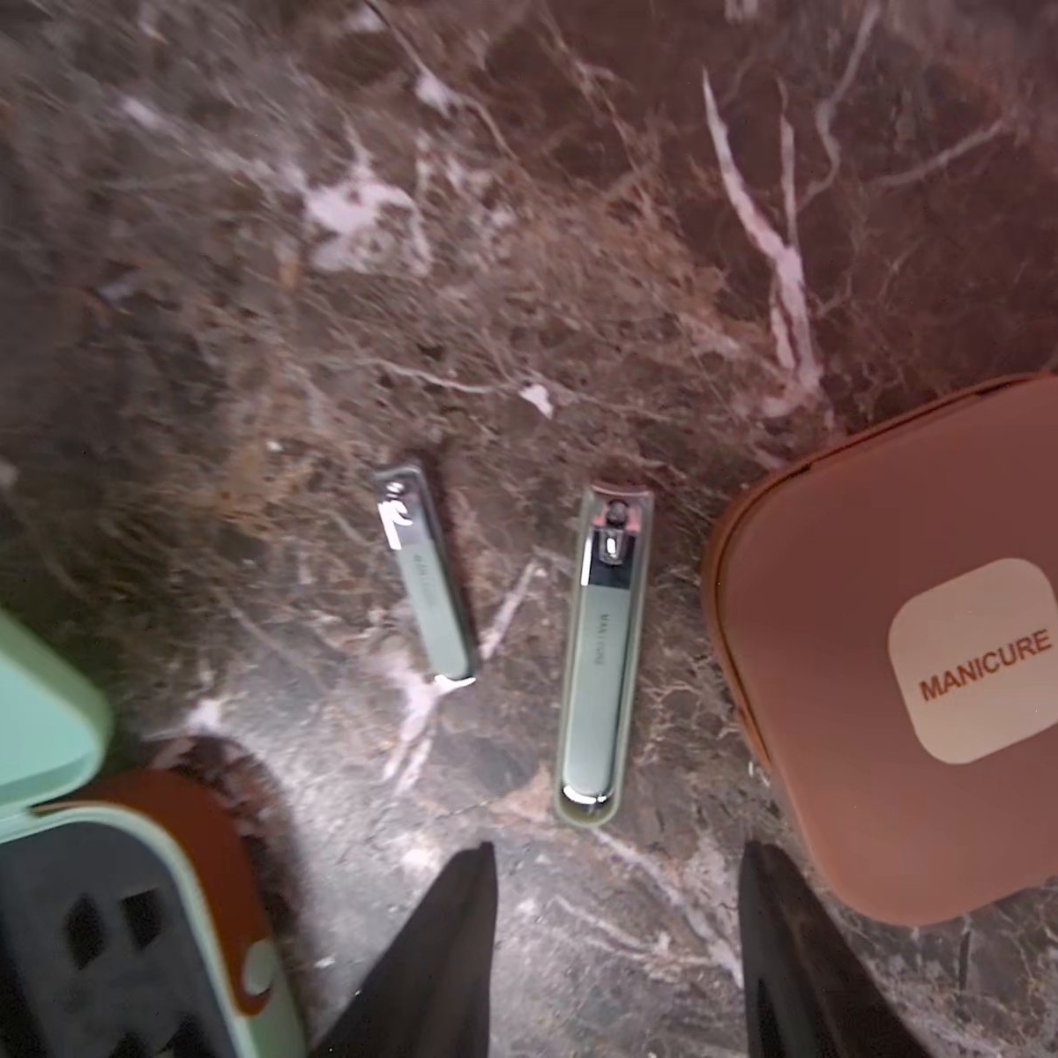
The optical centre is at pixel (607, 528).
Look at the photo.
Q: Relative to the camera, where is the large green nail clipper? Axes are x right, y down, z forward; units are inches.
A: -0.1, 1.0, 6.0
